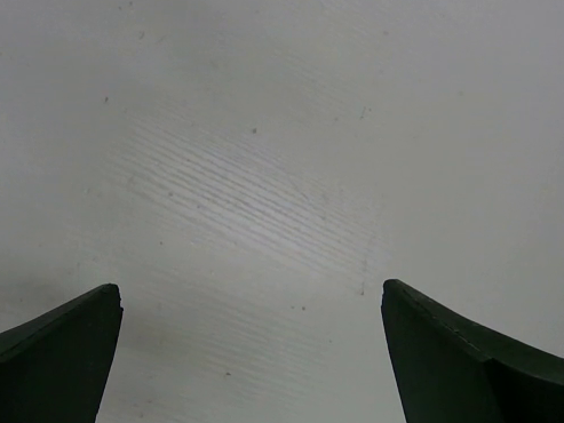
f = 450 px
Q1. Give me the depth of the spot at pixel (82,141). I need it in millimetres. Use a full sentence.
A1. The spot at pixel (82,141) is at a depth of 249 mm.

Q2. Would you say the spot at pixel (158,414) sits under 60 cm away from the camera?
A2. yes

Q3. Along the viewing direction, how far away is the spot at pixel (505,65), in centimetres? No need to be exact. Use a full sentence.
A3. The depth of the spot at pixel (505,65) is 34 cm.

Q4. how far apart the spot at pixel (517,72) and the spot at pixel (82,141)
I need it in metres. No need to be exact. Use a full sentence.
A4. A string stretched from the spot at pixel (517,72) to the spot at pixel (82,141) would measure 0.31 m.

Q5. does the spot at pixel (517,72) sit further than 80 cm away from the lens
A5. no

